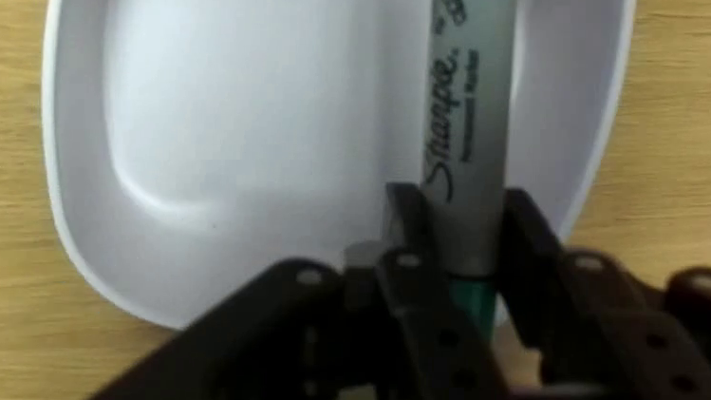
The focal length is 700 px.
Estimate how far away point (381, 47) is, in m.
0.276
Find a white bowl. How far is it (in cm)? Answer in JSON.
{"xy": [238, 13], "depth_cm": 26.6}
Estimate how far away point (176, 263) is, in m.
0.277
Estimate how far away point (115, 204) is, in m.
0.272
